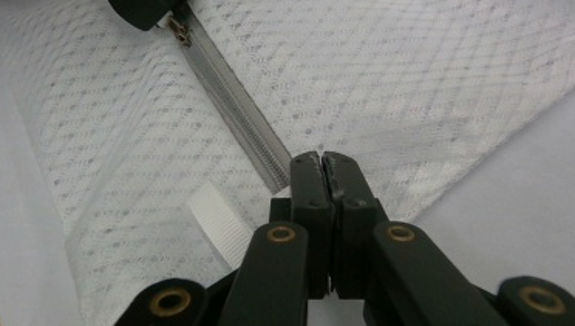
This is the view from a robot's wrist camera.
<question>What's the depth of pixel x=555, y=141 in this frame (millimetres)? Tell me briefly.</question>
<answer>About 110 millimetres from the camera.</answer>
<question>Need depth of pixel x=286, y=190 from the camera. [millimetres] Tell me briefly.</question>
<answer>Maybe 101 millimetres.</answer>
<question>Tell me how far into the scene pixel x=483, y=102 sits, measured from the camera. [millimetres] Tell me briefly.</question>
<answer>The depth is 120 millimetres.</answer>
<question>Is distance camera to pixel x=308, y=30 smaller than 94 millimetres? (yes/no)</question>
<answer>no</answer>
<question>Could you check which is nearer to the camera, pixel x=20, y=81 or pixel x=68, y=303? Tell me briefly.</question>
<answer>Pixel x=68, y=303 is closer.</answer>
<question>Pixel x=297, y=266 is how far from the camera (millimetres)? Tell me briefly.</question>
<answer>60 millimetres from the camera.</answer>
